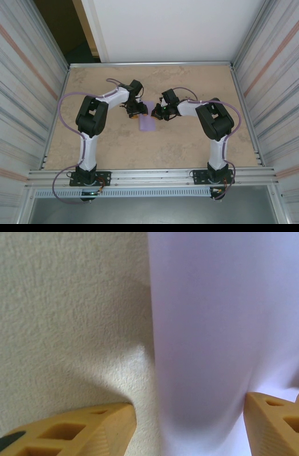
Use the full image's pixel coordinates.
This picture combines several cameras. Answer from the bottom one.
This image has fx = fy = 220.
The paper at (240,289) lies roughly 55 mm from the fingertips.
